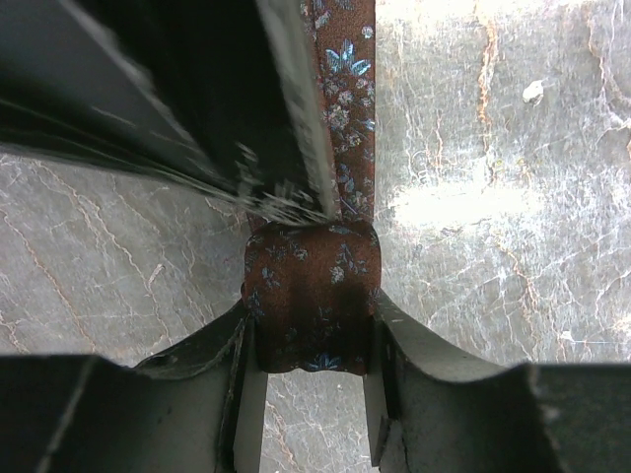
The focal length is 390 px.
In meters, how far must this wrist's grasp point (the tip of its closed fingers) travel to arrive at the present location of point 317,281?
0.04

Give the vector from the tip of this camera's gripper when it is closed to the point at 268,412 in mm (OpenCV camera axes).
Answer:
(-23, 62, 28)

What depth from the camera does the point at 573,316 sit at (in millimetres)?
154

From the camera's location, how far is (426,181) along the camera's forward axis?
0.447 feet

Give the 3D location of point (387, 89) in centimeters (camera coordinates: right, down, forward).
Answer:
(2.2, -4.8, 12.5)

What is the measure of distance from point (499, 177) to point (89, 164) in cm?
12.3

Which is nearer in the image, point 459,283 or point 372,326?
point 372,326

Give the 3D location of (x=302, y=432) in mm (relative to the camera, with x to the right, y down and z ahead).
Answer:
(-9, 92, 182)

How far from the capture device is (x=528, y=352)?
0.529ft

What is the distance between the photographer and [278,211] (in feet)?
0.32

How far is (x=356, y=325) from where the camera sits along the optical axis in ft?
0.38

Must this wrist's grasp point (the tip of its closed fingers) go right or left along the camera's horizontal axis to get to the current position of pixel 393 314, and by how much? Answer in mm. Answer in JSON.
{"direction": "right", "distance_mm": 21}

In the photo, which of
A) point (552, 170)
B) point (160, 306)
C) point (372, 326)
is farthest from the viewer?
point (160, 306)

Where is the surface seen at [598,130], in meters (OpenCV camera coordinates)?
(0.093, -0.036, 0.128)

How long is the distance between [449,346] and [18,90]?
0.09 meters

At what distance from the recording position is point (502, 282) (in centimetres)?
15.0

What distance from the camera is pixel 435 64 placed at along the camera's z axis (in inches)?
4.82

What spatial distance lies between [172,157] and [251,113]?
0.02 meters

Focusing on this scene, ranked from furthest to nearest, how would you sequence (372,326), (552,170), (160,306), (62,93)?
(160,306), (552,170), (372,326), (62,93)

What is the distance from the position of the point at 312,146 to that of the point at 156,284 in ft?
0.35

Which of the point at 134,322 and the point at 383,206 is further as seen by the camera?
the point at 134,322

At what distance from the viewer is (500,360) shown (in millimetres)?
163

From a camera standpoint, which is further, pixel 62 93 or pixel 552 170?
pixel 552 170

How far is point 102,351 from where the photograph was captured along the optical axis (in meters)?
0.17

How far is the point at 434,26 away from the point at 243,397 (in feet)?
0.39

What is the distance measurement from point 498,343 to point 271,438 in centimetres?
11.3

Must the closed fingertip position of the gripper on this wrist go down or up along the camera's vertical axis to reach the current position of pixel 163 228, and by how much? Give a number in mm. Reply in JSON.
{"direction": "up", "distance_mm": 22}
